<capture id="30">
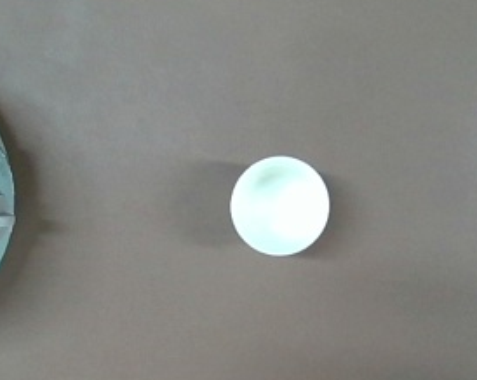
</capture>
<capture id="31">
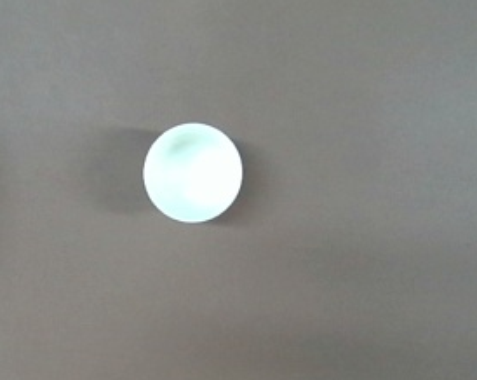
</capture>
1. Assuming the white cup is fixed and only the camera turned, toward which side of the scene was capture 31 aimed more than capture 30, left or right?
right
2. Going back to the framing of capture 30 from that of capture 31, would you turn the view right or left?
left
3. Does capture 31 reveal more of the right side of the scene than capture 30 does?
yes
